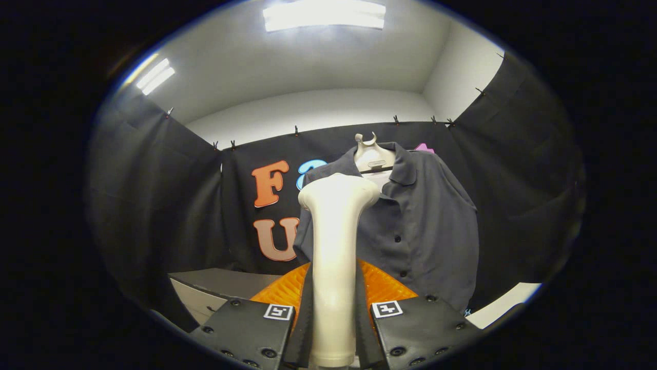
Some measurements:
Depth of the cream garment steamer at (335, 247) from the viewer? Answer in inches. No need to be exact.
Answer:
5 inches
Pixel (384, 206) is how far from the camera?
a: 30 inches
b: 14 inches
c: 3 inches
d: 7 inches
Answer:
b
Find the depth of pixel (241, 81).
a: 32 inches
b: 58 inches
Answer:
b
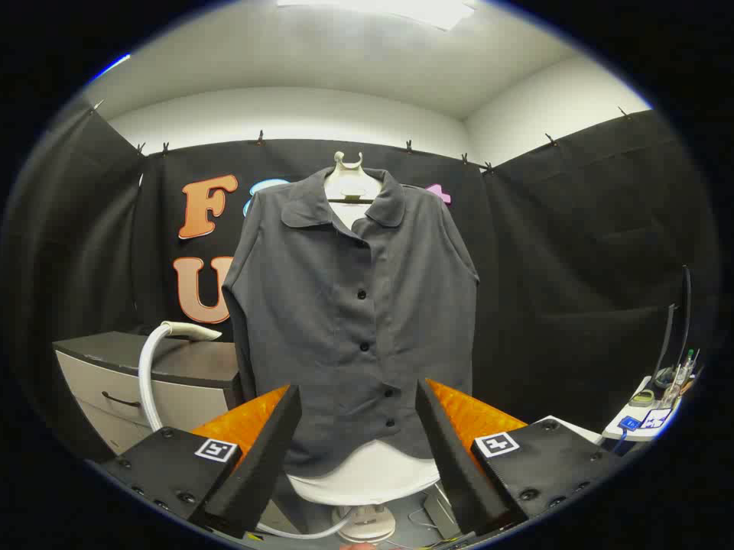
Depth of the dark grey button-up shirt at (352, 313) from the viewer?
a: 24 inches
b: 11 inches
c: 7 inches
d: 16 inches
Answer:
d
Pixel (378, 443) is how far from the camera?
a: 30 inches
b: 14 inches
c: 126 inches
d: 61 inches
Answer:
b
Find the depth of pixel (295, 130).
a: 105 inches
b: 57 inches
Answer:
b
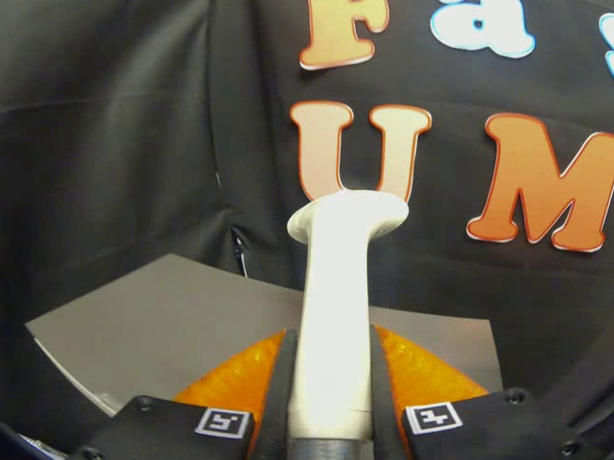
Depth of the white garment steamer at (335, 298) from the viewer?
a: 12 inches
b: 25 inches
c: 5 inches
d: 3 inches
Answer:
c
The grey table at (161, 317) is how far from the camera?
a: 26 inches
b: 14 inches
Answer:
b
Find the depth of the black cloth wall at (76, 138).
a: 19 inches
b: 10 inches
Answer:
a
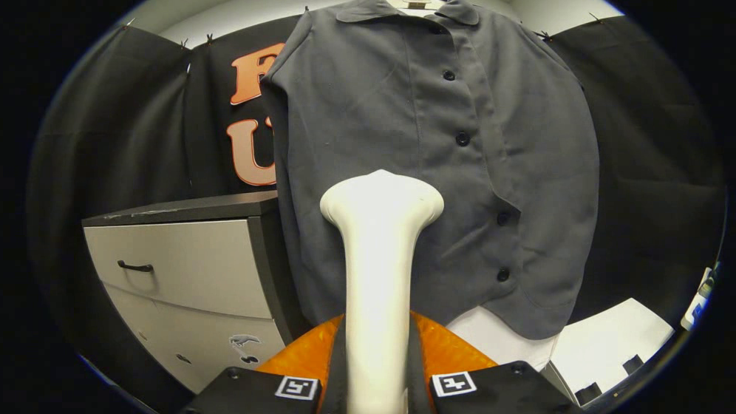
Depth of the grey button-up shirt at (414, 148) from the viewer?
a: 21 inches
b: 46 inches
c: 10 inches
Answer:
c
Pixel (459, 357) is how far from the camera?
a: 2 inches
b: 3 inches
Answer:
b
Find the depth of pixel (527, 100).
a: 9 inches
b: 16 inches
c: 5 inches
Answer:
a
